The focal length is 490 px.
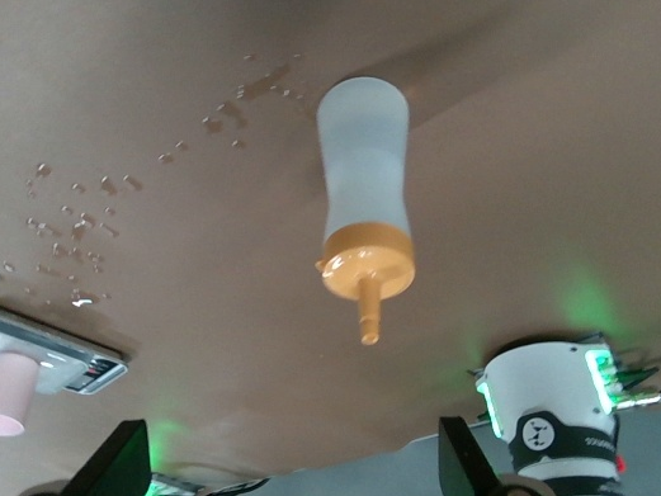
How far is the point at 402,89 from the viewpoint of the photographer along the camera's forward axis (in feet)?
1.208

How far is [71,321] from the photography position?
0.640 m

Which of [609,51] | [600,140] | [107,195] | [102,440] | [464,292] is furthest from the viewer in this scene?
[102,440]

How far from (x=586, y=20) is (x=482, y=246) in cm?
23.5

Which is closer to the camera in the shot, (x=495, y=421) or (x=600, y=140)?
(x=600, y=140)

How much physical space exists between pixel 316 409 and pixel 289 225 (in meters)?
0.474

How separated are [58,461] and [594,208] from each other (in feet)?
4.077

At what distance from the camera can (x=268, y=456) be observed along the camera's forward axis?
3.498ft

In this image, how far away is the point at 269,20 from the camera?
33.0 centimetres

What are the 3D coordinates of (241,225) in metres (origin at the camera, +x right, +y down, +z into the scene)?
(-0.089, -0.023, 0.490)

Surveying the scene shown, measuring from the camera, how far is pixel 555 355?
0.621 metres

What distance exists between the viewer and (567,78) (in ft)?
1.173

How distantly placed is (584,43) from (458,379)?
21.16 inches

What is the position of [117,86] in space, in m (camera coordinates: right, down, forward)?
(-0.163, -0.123, 0.371)

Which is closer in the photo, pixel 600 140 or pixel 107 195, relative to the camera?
pixel 600 140

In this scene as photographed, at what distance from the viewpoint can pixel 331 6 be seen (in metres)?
0.322

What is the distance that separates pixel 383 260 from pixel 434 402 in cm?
62.0

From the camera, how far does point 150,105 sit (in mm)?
383

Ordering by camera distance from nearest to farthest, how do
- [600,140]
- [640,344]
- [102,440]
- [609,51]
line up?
[609,51]
[600,140]
[640,344]
[102,440]

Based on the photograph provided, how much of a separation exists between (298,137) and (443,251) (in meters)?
0.205

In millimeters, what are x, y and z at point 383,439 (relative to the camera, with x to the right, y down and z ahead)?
(105, 377, 967)

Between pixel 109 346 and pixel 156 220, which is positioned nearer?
pixel 156 220

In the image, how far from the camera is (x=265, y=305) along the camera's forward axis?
1.971 feet
